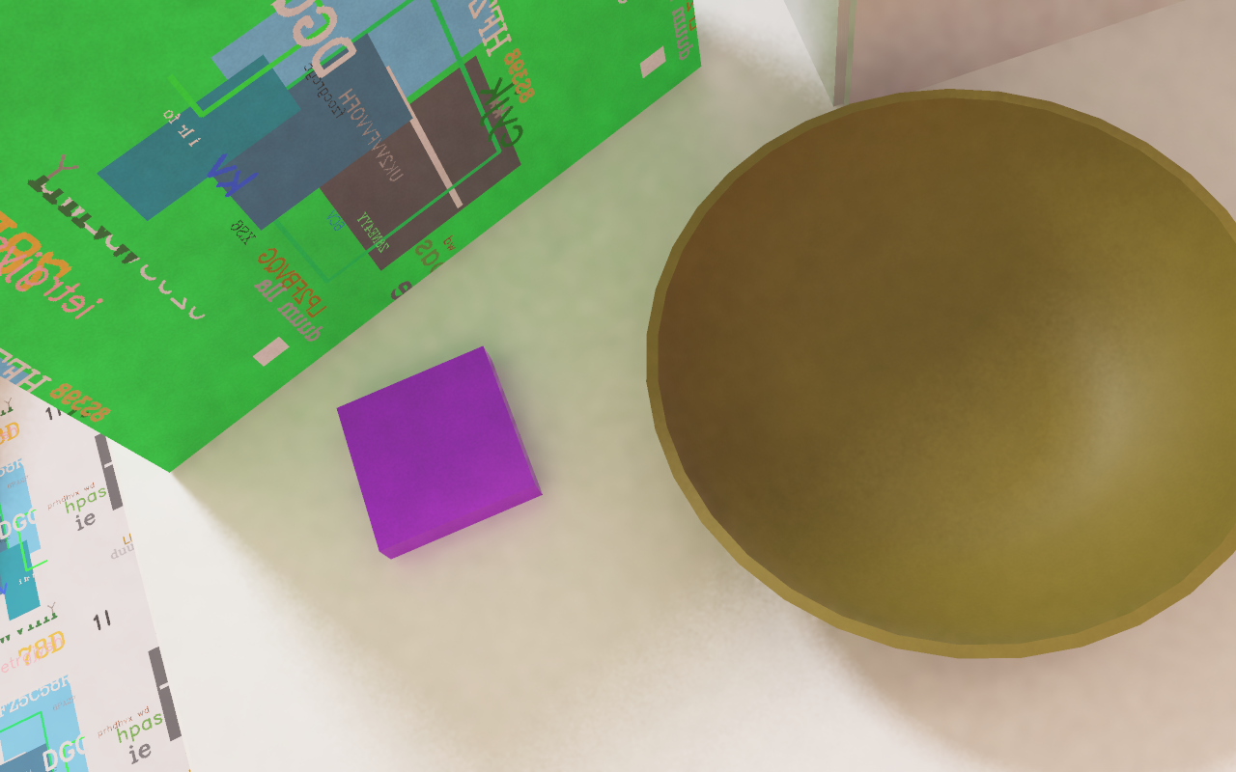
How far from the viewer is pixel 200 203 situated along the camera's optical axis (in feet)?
0.85

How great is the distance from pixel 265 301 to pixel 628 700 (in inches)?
5.85

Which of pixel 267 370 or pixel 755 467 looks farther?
pixel 267 370

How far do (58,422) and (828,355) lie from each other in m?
1.24

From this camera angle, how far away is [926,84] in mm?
339

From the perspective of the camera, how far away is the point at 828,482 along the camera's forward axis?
0.29m

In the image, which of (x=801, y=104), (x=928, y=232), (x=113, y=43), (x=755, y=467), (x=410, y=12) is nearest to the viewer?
(x=113, y=43)

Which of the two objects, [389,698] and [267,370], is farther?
[267,370]

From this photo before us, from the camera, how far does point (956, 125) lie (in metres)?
0.29

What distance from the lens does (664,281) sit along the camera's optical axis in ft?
0.92

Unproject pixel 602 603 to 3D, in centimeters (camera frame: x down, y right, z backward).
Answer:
(6.0, -0.4, -29.3)

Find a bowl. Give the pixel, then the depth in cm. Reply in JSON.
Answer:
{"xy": [956, 372], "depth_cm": 29.8}

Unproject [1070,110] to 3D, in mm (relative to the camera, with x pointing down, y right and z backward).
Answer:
(-72, 119, -280)

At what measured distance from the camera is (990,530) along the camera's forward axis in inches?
11.01

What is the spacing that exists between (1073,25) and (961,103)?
0.249ft

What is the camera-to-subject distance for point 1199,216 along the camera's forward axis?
0.875ft

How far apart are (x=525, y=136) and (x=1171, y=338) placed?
188 millimetres

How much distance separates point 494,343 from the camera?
1.079 feet
